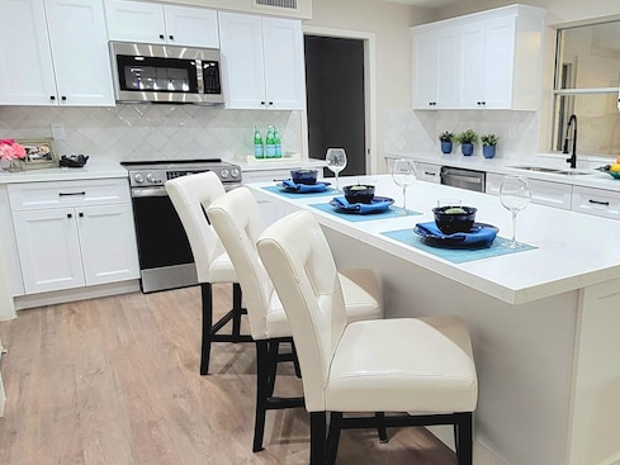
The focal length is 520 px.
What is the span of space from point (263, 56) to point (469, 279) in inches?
151

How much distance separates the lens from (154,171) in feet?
13.7

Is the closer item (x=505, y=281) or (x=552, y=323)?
(x=505, y=281)

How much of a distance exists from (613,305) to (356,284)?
1.07 m

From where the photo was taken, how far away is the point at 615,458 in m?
1.57

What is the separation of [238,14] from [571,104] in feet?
9.48

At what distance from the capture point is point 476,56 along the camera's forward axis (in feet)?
14.8

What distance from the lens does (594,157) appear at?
3.77 m

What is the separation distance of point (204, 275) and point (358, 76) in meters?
4.03

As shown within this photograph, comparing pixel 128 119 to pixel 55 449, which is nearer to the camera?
pixel 55 449

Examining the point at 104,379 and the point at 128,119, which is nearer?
the point at 104,379

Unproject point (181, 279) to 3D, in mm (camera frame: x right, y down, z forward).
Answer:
(-907, 360, 4412)

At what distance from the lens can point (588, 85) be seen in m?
3.94

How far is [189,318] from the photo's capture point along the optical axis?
3.76 m

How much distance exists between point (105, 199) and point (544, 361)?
3487mm

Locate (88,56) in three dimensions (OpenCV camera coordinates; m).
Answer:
(-1.50, -1.27, 4.29)

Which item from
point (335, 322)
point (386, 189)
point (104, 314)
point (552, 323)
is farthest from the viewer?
point (104, 314)

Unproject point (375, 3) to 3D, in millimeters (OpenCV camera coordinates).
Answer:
(702, -2319, 5250)

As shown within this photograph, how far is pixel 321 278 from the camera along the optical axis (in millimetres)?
1785

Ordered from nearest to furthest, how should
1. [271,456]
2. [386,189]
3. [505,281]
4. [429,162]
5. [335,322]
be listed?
[505,281]
[335,322]
[271,456]
[386,189]
[429,162]

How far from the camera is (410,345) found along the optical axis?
1.60 m

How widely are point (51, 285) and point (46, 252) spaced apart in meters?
0.24

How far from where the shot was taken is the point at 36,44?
13.7 ft
